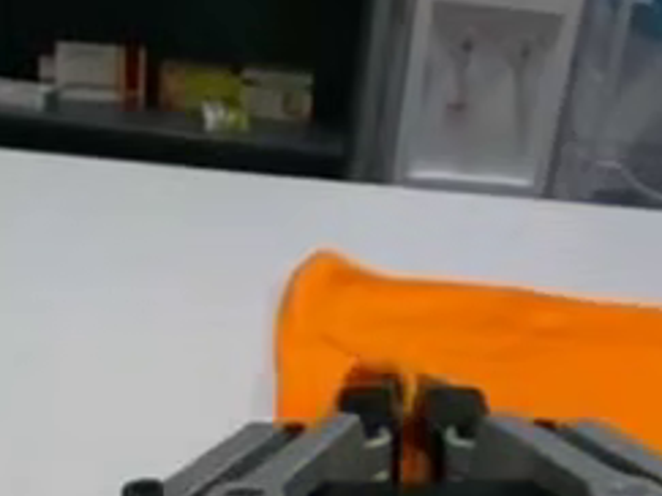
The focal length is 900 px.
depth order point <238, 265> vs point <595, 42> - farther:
point <595, 42>
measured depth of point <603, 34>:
1.84 meters
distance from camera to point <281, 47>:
1.89 meters
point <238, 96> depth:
1.82 meters
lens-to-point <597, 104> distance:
1.98 meters
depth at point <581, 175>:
1.88 meters
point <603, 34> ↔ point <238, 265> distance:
1.56 meters
